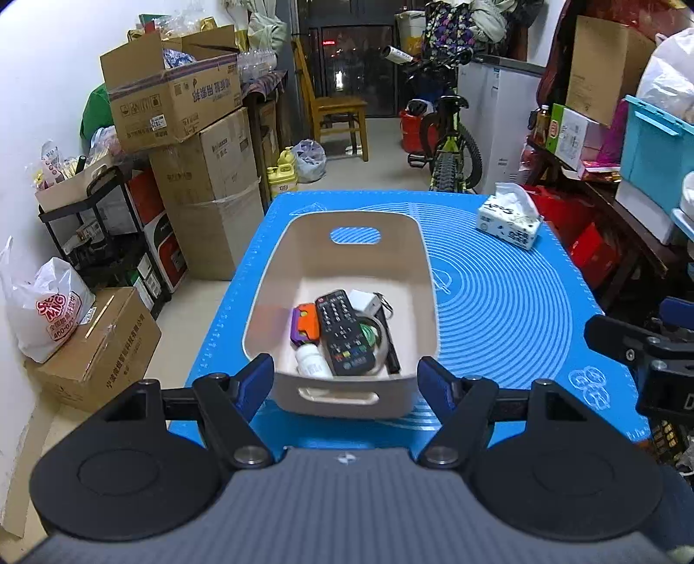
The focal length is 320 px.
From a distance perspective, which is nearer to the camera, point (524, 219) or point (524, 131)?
point (524, 219)

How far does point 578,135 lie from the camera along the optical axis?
88.5 centimetres

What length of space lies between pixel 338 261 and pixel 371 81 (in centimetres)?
306.1

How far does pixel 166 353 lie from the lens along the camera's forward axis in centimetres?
101.1

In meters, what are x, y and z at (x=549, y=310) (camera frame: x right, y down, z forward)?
(0.347, 0.047, 0.486)

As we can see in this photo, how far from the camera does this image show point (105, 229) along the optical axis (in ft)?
2.636

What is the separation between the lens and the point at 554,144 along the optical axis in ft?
3.461

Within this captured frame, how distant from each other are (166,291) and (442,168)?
45.02 inches

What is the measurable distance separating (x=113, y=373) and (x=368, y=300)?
0.849 m

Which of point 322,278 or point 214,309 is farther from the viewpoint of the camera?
point 214,309

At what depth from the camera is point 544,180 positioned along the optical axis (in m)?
1.279

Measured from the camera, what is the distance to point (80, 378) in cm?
64.5

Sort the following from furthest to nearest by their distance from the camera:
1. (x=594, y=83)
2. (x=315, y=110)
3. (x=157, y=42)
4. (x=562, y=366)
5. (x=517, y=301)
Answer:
1. (x=315, y=110)
2. (x=594, y=83)
3. (x=157, y=42)
4. (x=517, y=301)
5. (x=562, y=366)

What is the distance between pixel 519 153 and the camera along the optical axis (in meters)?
1.466

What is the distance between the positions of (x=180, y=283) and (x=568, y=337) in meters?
1.402

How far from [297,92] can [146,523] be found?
2400mm

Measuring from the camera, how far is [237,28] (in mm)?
1477

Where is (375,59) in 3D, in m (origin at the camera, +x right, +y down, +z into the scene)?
(0.252, -2.237, 2.676)

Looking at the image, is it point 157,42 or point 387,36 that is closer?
point 157,42

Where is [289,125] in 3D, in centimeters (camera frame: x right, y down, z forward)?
(-42.5, -111.4, 206.5)

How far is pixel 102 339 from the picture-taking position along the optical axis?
75.9cm

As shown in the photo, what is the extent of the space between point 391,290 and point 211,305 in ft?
2.946

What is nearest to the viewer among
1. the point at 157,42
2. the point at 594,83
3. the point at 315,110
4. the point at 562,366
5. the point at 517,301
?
the point at 562,366
